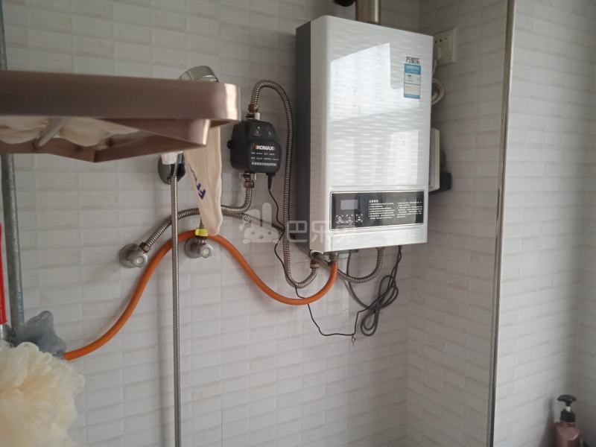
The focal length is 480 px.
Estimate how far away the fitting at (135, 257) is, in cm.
99.6
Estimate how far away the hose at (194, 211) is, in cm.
104.5
